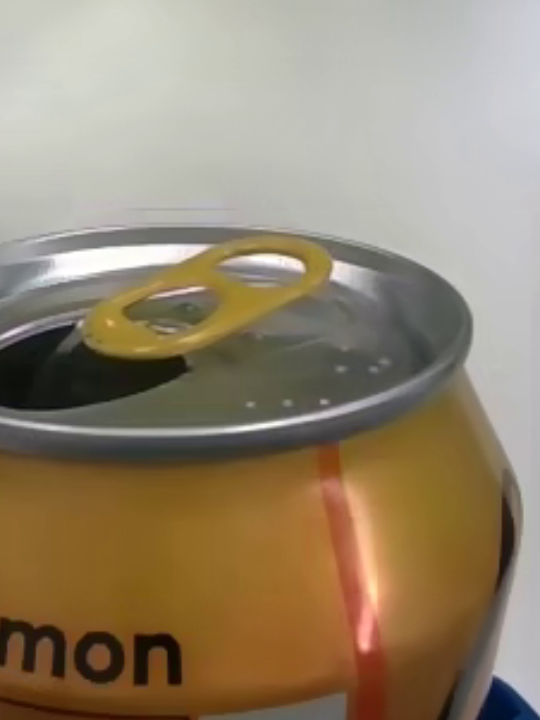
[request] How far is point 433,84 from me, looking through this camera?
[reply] 44.1 centimeters
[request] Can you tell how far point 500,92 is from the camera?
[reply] 44.6 centimeters
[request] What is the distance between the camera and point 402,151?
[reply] 41.4 centimeters
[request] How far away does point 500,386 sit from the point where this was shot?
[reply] 35.5 centimeters
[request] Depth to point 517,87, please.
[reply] 44.9 centimeters
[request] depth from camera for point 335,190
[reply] 39.6 centimeters
